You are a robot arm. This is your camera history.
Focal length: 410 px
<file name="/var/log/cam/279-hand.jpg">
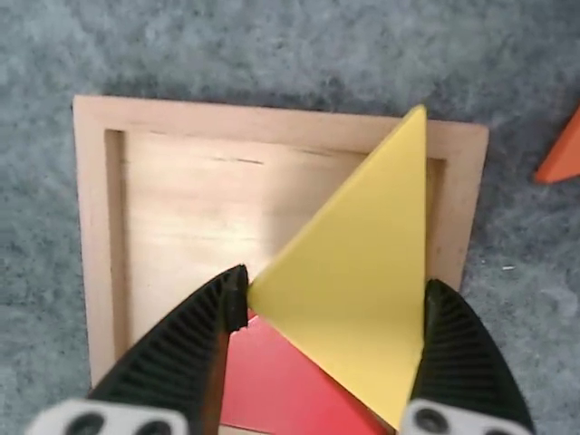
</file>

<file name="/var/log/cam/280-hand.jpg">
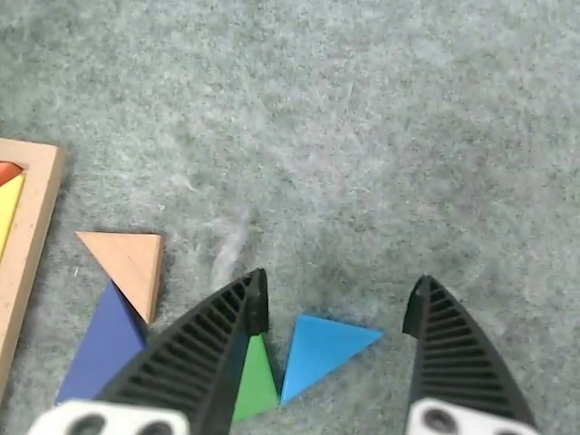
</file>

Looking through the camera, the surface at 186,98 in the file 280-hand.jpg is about 20.1 cm away.
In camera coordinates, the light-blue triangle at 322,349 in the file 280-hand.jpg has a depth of 16.8 cm.
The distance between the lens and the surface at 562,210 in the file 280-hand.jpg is 19.5 cm.
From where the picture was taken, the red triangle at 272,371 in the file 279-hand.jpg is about 14.3 cm away.
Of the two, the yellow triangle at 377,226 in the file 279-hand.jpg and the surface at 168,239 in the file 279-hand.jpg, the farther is the surface at 168,239 in the file 279-hand.jpg.
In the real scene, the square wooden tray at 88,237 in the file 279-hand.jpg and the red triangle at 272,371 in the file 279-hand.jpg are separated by 7.8 cm, point to point.
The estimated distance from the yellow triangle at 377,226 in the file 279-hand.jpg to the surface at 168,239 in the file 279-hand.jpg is 7.6 cm.
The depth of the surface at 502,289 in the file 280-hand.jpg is 18.5 cm.
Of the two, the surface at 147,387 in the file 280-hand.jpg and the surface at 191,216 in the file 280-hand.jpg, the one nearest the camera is the surface at 147,387 in the file 280-hand.jpg.
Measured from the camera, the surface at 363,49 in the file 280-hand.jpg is 21.3 cm away.
